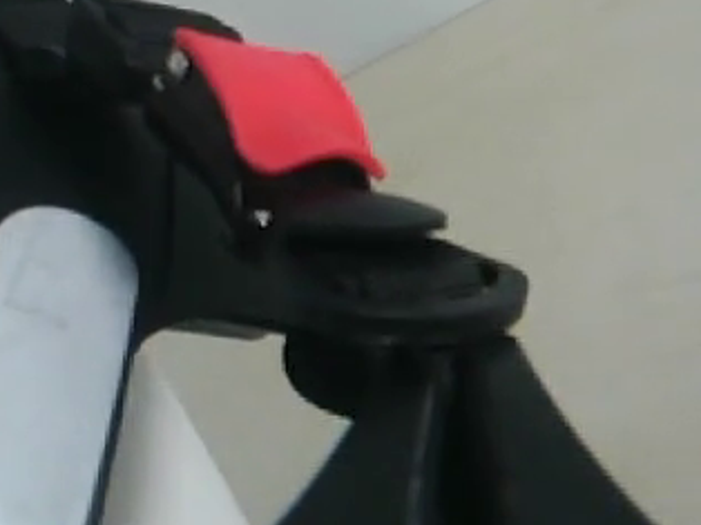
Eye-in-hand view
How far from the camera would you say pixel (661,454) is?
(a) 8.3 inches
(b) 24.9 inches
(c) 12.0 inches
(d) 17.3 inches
d
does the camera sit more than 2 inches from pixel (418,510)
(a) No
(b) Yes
b
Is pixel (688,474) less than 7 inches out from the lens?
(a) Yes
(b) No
b
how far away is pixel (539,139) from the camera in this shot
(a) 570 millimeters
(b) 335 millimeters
a
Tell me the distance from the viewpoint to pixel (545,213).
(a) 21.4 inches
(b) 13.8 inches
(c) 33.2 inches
a
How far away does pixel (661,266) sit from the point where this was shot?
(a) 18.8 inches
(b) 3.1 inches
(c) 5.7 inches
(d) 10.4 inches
a
